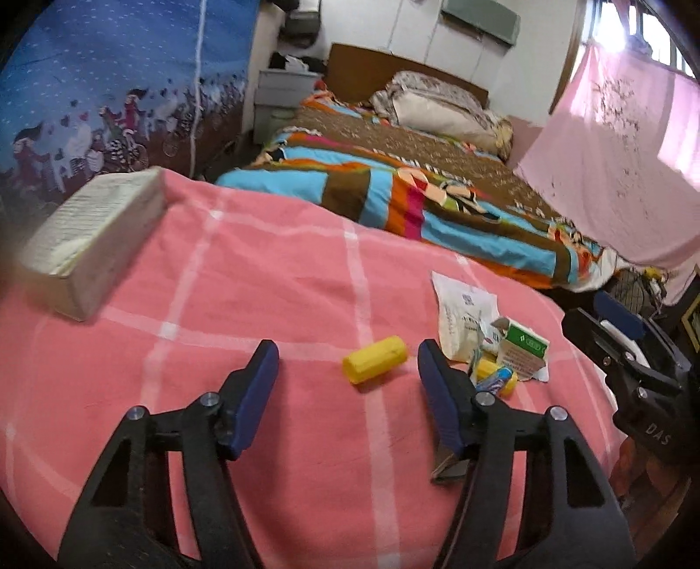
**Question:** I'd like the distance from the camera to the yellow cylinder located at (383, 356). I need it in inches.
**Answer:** 4.6

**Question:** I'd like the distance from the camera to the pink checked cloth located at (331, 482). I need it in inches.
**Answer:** 3.3

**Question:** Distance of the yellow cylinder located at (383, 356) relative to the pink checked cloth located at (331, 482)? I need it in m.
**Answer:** 0.061

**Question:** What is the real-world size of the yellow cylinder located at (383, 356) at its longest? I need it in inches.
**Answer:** 1.2

